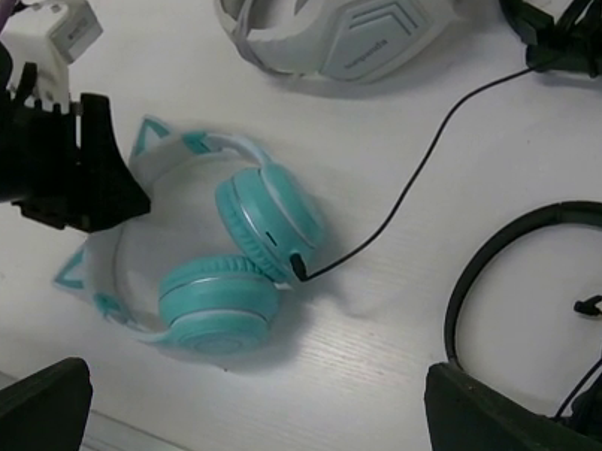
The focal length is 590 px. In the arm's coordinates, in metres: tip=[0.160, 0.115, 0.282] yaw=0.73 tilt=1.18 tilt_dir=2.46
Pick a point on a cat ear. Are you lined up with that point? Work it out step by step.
Cat ear: pixel (153, 130)
Going straight down, the gripper lands at: (417, 430)
Offset right in the image: about -0.212 m
Offset up in the image: about 0.262 m
Image right, in the arm's axes = (cos(yaw), sin(yaw)) = (cos(0.73), sin(0.73)) = (0.745, 0.667)
Image up, in the arm's axes = (-sin(yaw), cos(yaw)) = (-0.667, 0.745)
Move = offset right * image right + offset up * image up = -0.212 * (0.745, 0.667) + 0.262 * (-0.667, 0.745) = (-0.333, 0.054) m
New position = tip + move = (0.160, 0.115) + (-0.333, 0.054) = (-0.173, 0.169) m
Length of the move = sqrt((-0.333)^2 + 0.054^2) = 0.337 m
Lined up (within 0.02 m)? 0.337 >= 0.02, so no
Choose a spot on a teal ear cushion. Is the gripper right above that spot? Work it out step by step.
Teal ear cushion: pixel (220, 302)
Going straight down, the gripper lands at: (417, 430)
Offset right in the image: about -0.111 m
Offset up in the image: about 0.080 m
Image right, in the arm's axes = (cos(yaw), sin(yaw)) = (cos(0.73), sin(0.73)) = (0.745, 0.667)
Image up, in the arm's axes = (-sin(yaw), cos(yaw)) = (-0.667, 0.745)
Move = offset right * image right + offset up * image up = -0.111 * (0.745, 0.667) + 0.080 * (-0.667, 0.745) = (-0.136, -0.014) m
New position = tip + move = (0.160, 0.115) + (-0.136, -0.014) = (0.024, 0.101) m
Length of the move = sqrt((-0.136)^2 + (-0.014)^2) = 0.137 m
Lined up (within 0.02 m)? 0.137 >= 0.02, so no
